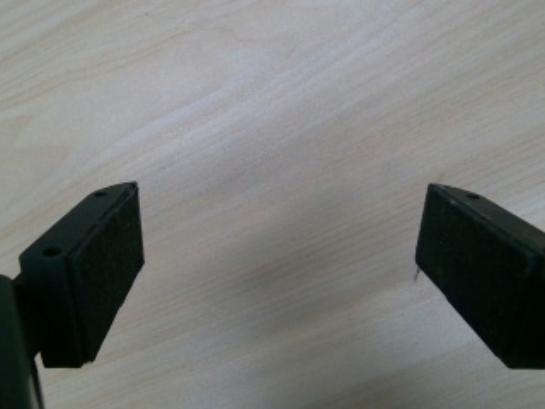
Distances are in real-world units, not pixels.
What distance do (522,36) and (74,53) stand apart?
0.179 metres

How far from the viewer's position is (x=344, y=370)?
14.0 cm

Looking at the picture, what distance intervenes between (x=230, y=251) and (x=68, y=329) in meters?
0.081

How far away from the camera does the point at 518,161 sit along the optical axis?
135 millimetres

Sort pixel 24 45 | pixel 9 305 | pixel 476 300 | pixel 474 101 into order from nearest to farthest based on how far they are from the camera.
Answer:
pixel 9 305 < pixel 476 300 < pixel 474 101 < pixel 24 45

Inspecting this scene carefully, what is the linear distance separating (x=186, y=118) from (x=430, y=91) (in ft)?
0.312

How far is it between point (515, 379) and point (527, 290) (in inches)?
3.38

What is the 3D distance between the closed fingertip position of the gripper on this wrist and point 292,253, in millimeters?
37

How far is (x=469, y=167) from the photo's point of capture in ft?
0.449

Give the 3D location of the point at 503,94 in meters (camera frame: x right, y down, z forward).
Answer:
(0.083, -0.040, 0.137)

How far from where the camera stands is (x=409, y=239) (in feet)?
0.454

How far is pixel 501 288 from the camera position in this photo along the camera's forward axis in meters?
0.075

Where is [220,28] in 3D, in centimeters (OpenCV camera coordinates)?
(-2.2, -7.3, 15.1)

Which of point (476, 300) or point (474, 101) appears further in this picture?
point (474, 101)

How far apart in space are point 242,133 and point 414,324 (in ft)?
0.318

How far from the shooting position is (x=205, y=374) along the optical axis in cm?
14.7

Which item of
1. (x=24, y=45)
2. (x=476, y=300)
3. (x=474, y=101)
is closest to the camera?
(x=476, y=300)

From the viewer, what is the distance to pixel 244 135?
14.8 centimetres

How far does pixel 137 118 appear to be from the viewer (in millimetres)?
154

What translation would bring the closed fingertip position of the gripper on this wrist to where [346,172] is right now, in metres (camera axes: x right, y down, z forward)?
(0.023, -0.014, 0.030)

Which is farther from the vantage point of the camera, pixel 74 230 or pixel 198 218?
pixel 198 218

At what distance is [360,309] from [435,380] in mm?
36

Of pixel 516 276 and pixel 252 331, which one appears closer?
pixel 516 276

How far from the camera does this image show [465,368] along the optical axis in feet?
0.440

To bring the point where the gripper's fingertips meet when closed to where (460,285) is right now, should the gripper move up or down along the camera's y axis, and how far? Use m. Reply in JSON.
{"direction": "down", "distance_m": 0.017}

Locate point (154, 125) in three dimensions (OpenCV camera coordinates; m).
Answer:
(-0.050, -0.033, 0.153)

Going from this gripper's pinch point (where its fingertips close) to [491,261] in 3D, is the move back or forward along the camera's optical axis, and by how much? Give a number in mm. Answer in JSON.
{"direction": "back", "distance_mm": 35}
